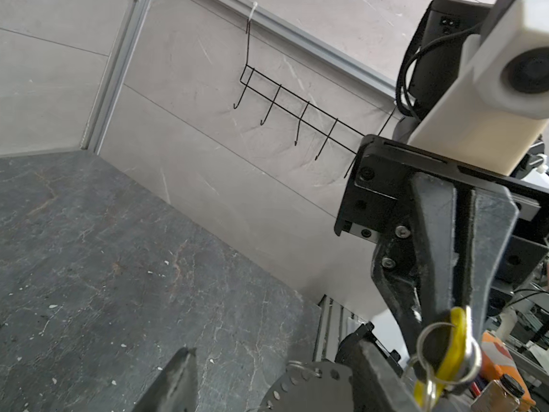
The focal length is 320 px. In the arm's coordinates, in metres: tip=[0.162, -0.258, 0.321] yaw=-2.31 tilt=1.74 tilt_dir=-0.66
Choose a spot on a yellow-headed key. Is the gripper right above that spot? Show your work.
Yellow-headed key: at (458, 348)
Spot straight below the gripper: below the image
Offset right in the image ≈ 0.056 m
Offset up in the image ≈ 0.010 m
Image right, in the arm's axes = (cos(yaw), sin(yaw)) = (cos(-2.31), sin(-2.31)) = (-0.674, -0.739)
Image up, in the arm's axes = (-sin(yaw), cos(yaw)) = (0.739, -0.674)
Move = offset right · image right + offset up · image up = 0.056 · (-0.674, -0.739) + 0.010 · (0.739, -0.674) = (-0.030, -0.048) m
Target = tip + move = (0.162, -0.258) + (-0.030, -0.048) = (0.132, -0.306) m
Distance to move = √((-0.030)² + (-0.048)²) = 0.057 m
Lined up (within 0.02 m)? 0.057 ≥ 0.02, so no
